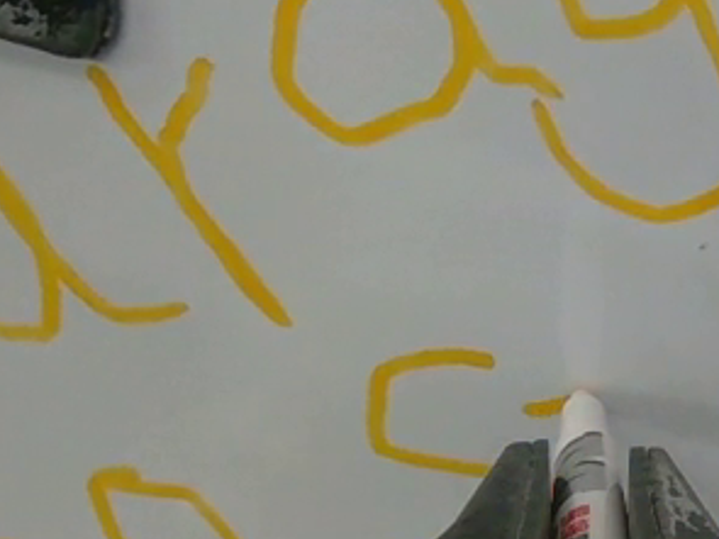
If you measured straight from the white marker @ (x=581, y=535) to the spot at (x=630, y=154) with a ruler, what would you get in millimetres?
The distance is about 75 mm.

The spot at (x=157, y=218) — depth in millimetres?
Estimated at 188 mm.

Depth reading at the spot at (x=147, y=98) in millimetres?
About 178 mm from the camera.

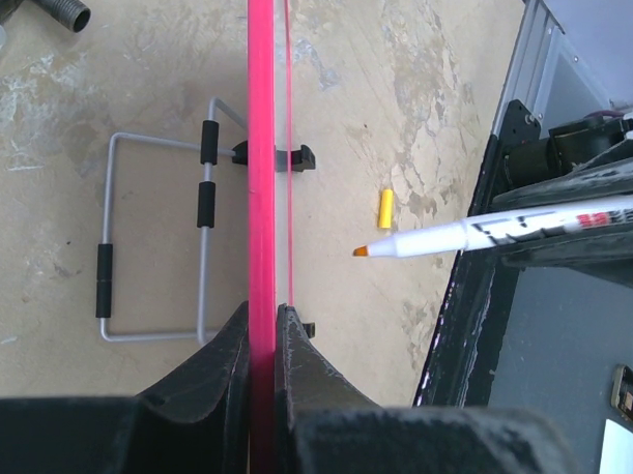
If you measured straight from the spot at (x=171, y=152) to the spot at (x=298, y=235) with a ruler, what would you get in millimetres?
The distance is about 135 mm.

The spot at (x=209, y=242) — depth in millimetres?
Estimated at 356 mm.

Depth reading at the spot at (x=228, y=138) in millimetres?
About 377 mm from the camera.

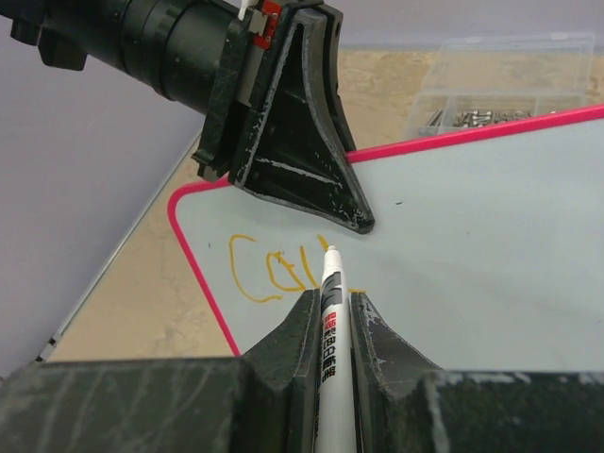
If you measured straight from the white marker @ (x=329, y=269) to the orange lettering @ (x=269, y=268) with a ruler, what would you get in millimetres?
The distance is about 138 mm.

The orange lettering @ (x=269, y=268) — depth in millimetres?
Estimated at 292 mm.

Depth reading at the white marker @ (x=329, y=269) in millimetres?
About 159 mm from the camera.

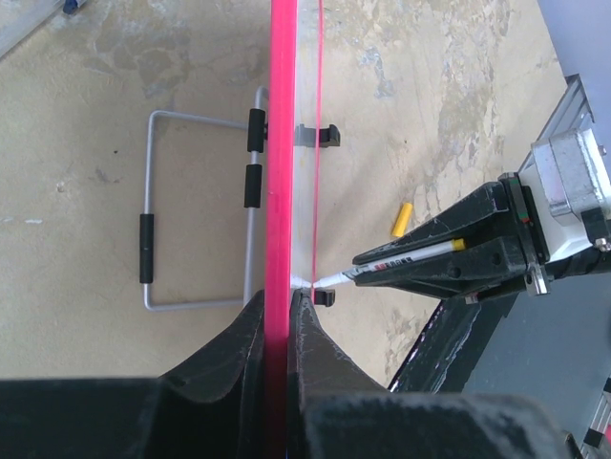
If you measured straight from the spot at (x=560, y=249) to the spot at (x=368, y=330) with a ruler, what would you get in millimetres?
The distance is about 247 mm.

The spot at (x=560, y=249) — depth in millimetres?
Estimated at 239 mm.

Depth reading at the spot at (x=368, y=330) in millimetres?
About 450 mm from the camera.

